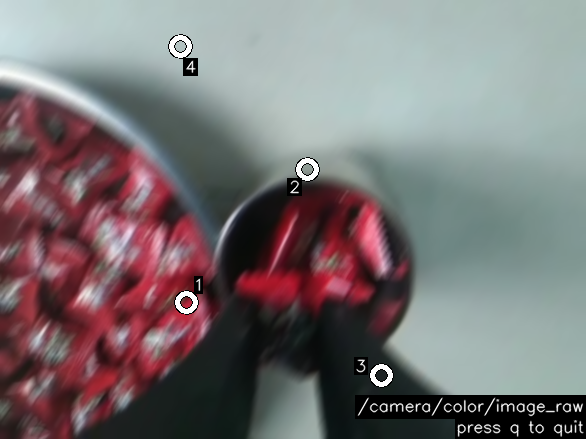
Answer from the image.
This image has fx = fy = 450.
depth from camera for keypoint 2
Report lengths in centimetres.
16.0 centimeters

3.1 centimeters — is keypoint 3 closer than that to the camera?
No

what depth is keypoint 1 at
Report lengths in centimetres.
21.3 centimeters

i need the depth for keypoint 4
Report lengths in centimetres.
21.4 centimeters

